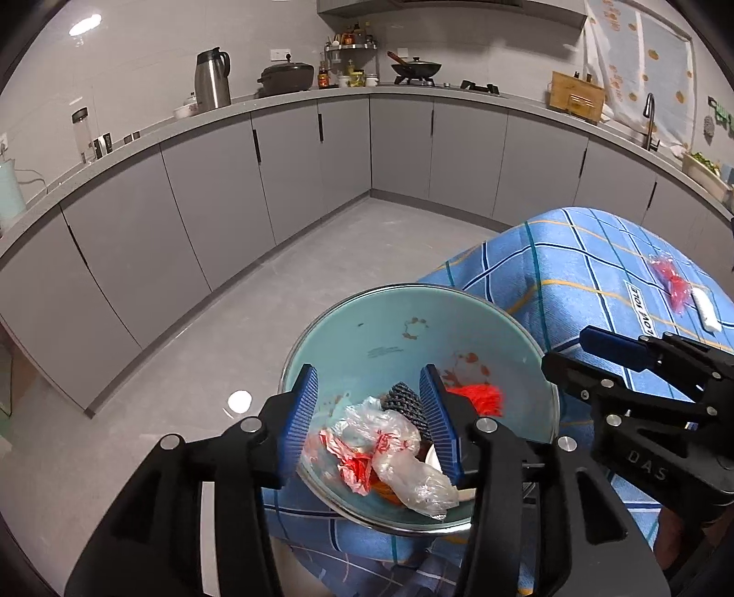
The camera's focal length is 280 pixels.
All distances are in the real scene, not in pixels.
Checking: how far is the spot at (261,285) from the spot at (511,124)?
Best guess: 147.0 cm.
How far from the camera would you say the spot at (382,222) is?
The depth is 162.7 cm.
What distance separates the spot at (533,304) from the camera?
Depth: 26.9 cm.
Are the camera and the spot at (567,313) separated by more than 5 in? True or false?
true
